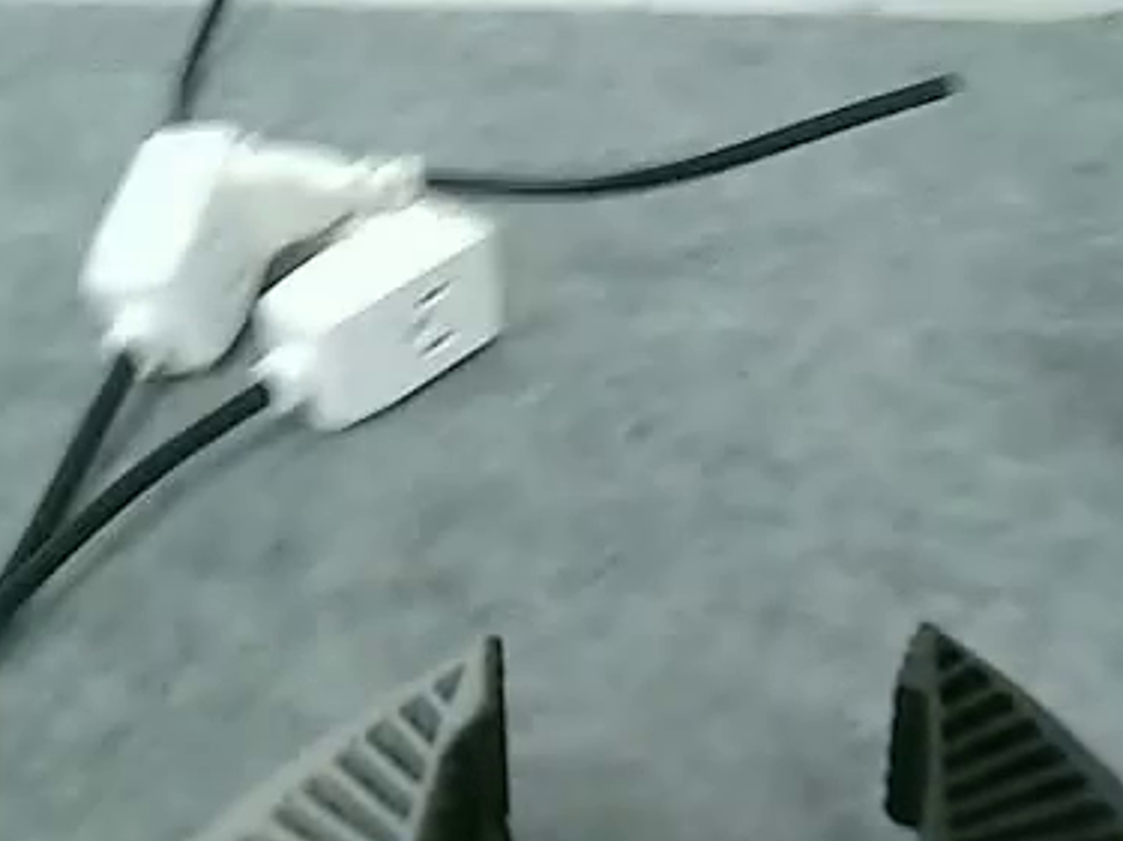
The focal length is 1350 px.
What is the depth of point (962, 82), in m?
0.42
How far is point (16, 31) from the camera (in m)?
0.37
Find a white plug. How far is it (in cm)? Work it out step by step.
Location: (396, 300)
Endpoints: (268, 381), (492, 237)
Apparent span = sqrt((492 - 268)**2 + (381 - 237)**2) = 266 px
Physical span ~ 5.6 cm
Depth = focal length * physical span / apparent span = 1350 * 5.6 / 266 = 28.4 cm
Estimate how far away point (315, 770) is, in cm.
10.5
